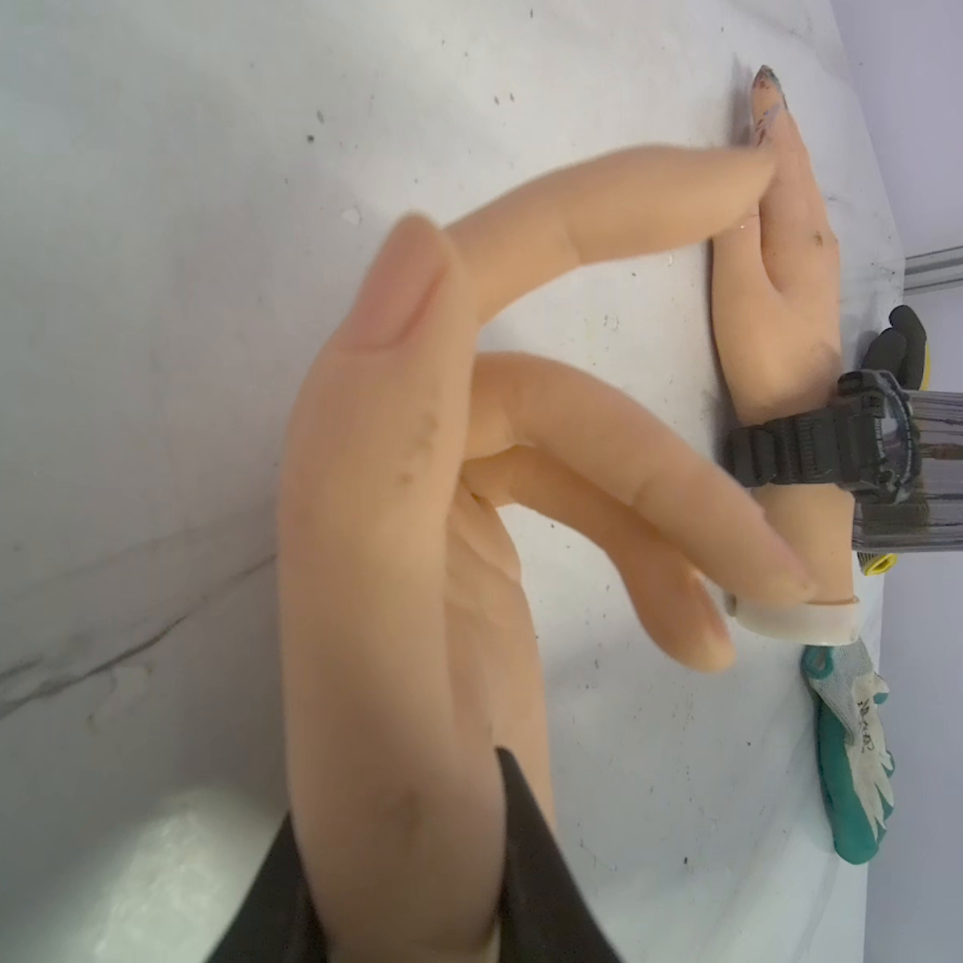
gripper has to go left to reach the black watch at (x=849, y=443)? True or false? False.
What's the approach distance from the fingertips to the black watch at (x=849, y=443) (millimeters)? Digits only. 138
